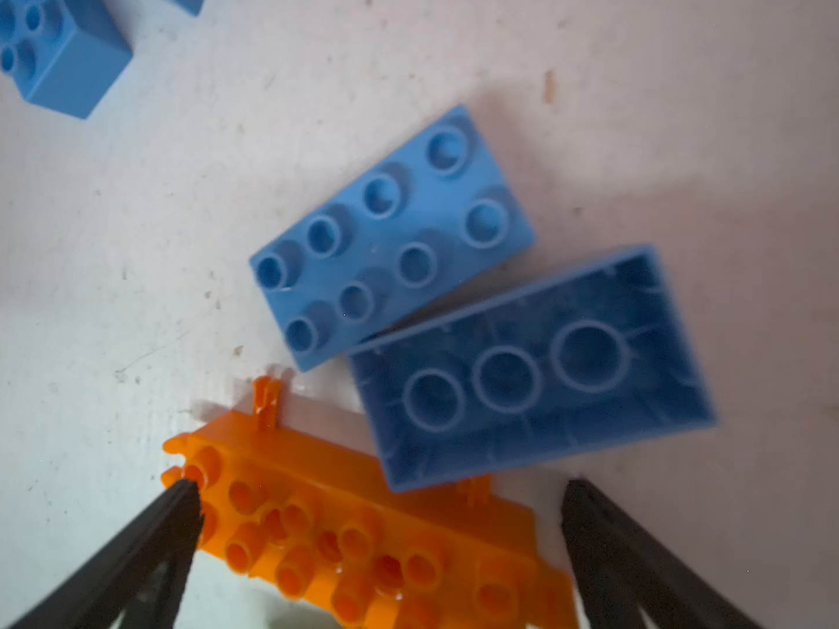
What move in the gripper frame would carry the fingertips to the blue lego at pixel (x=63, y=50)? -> Left 100 mm, up 93 mm, forward 75 mm
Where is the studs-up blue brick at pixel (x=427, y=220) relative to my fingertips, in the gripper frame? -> Right 9 mm, up 60 mm, forward 22 mm
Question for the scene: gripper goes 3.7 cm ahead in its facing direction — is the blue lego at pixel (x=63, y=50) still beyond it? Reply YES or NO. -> YES
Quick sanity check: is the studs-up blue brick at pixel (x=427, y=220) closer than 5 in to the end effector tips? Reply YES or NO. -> YES
